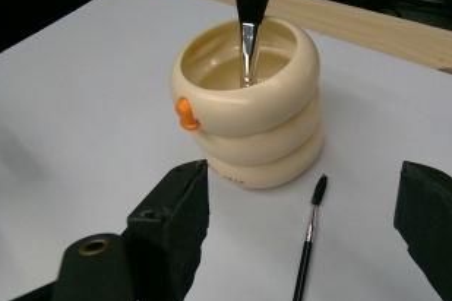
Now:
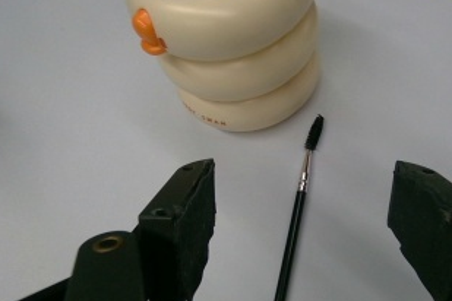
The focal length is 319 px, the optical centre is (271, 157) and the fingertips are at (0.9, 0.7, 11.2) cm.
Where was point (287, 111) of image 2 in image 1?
[296, 171]
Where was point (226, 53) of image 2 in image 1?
[247, 129]
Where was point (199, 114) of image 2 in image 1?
[222, 174]
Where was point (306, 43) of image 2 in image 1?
[312, 118]
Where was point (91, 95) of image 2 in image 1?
[126, 153]
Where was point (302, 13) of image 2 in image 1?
[308, 97]
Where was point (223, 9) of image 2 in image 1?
[246, 98]
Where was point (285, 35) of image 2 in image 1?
[295, 114]
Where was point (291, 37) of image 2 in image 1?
[300, 115]
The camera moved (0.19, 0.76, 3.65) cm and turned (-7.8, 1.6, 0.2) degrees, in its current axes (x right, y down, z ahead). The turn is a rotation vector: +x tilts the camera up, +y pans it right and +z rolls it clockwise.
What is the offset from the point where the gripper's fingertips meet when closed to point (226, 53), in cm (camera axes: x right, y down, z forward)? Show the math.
Match in image 1: (247, 129)
Lens distortion: small
With the camera's turn undone = (247, 129) rotated by (7.8, -1.6, -0.2) degrees = (237, 84)
Parallax in y = 84 - 53 = 31 px
Pixels from centre = 84 - 157 = -73 px
Depth = (focal length × move down - pixels from centre × move ahead) / parallax = (319 × 0.76 - (-73) × 3.65) / 31 = (242.44 - (-266.45)) / 31 = 508.89 / 31 = 16.4 cm
Right of the camera = (x - centre x) × depth / focal length = (226 - 271) × 16.4 / 319 = -2.3 cm
Down from the camera = (y - centre y) × depth / focal length = (53 - 157) × 16.4 / 319 = -5.3 cm
From the fingertips = (right, down, depth) - fingertips = (-2.3, -5.3, 16.4) - (0.9, 0.7, 11.2) = (-3.2, -6.0, 5.2) cm
Between the fingers? no
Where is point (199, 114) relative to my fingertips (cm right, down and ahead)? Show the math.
Match in image 1: (222, 174)
Lens distortion: small
With the camera's turn undone = (222, 174) rotated by (7.8, -1.6, -0.2) degrees = (213, 131)
Parallax in y = 131 - 114 = 17 px
Pixels from centre = 131 - 157 = -26 px
Depth = (focal length × move down - pixels from centre × move ahead) / parallax = (319 × 0.76 - (-26) × 3.65) / 17 = (242.44 - (-94.9)) / 17 = 337.34 / 17 = 19.8 cm
Right of the camera = (x - centre x) × depth / focal length = (199 - 271) × 19.8 / 319 = -4.5 cm
Down from the camera = (y - centre y) × depth / focal length = (114 - 157) × 19.8 / 319 = -2.7 cm
From the fingertips = (right, down, depth) - fingertips = (-4.5, -2.7, 19.8) - (0.9, 0.7, 11.2) = (-5.4, -3.4, 8.6) cm
Between the fingers? no
